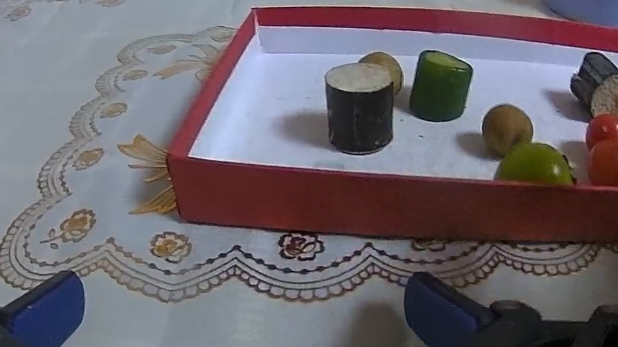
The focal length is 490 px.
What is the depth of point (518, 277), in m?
0.161
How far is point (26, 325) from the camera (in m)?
0.100
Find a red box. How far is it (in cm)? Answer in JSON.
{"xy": [242, 193], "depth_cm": 18.9}
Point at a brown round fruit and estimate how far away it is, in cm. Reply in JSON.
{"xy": [507, 129], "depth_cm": 21.0}
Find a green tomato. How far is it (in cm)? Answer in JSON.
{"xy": [532, 161], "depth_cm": 16.9}
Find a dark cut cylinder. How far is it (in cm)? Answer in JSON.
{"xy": [358, 90], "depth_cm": 21.5}
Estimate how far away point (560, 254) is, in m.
0.166
